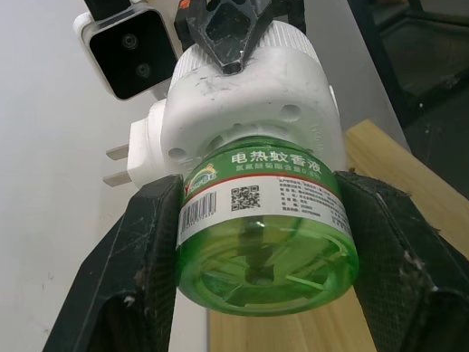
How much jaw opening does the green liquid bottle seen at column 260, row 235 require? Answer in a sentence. That'd be about 0.04 m.
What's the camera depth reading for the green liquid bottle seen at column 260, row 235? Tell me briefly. Roughly 0.07 m.
